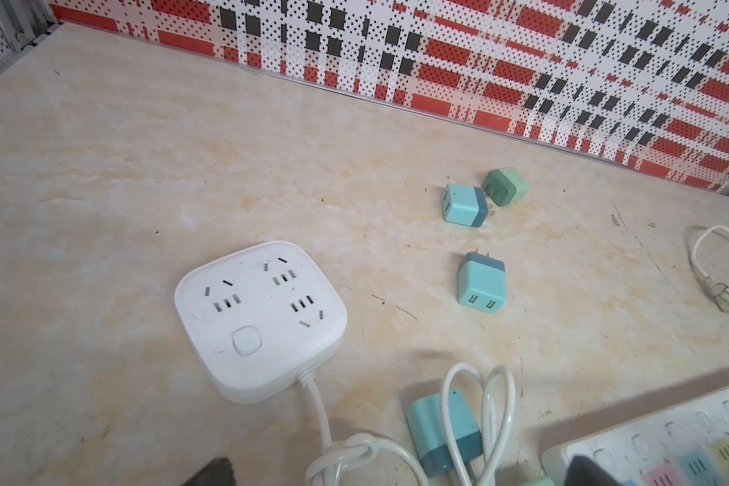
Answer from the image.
[request] Could you tell me how far apart the teal cube-shaped charger plug at pixel (481, 286) and the power strip at pixel (713, 454) really are?
A) 86.1 cm
B) 43.6 cm
C) 22.1 cm
[reply] C
[request] Determine whether the teal cube-shaped charger plug at pixel (481, 286) is narrower than 3 cm.
A) No
B) Yes
[reply] A
[request] Seen from the camera, which is farther off, the white socket block at pixel (262, 314) or the teal cube-shaped charger plug at pixel (481, 286)?
A) the white socket block
B) the teal cube-shaped charger plug
[reply] B
[request] Along the viewing direction, how far away is the power strip at pixel (713, 454)?
A) 27.3 cm
B) 59.4 cm
[reply] A
